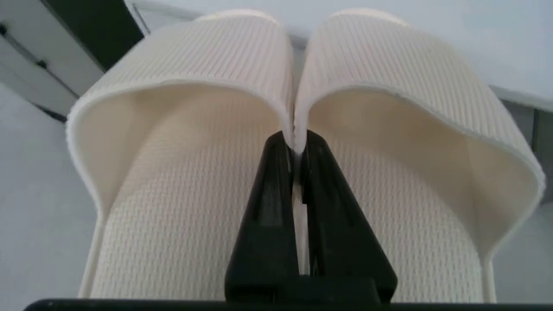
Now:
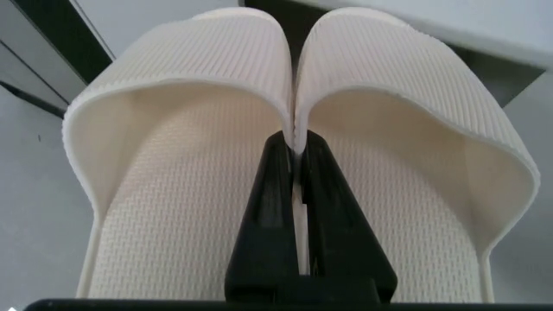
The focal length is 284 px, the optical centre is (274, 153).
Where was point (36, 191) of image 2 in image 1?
[82, 217]
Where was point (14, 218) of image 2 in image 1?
[64, 245]
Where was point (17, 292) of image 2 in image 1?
out of view
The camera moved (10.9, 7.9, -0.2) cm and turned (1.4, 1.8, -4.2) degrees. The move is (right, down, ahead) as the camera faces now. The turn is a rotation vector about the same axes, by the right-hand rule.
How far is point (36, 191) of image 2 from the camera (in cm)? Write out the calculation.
Same point in image 1: (82, 217)
Lens distortion: small
Without the rotation = (82, 217) rotated by (-1.4, -1.8, 4.2) degrees = (63, 211)
Parallax in x = 63 - 36 = 27 px
Pixels from centre = 63 - 274 = -211 px
Depth = (focal length * move right - pixels from centre * move ahead) / parallax = (284 * 10.9 - (-211) * (-0.2)) / 27 = (3095.6 - 42.2) / 27 = 3053.4 / 27 = 113.1 cm
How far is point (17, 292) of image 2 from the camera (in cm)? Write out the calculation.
Same point in image 1: out of view, so can't triangulate
Depth: about 95.9 cm
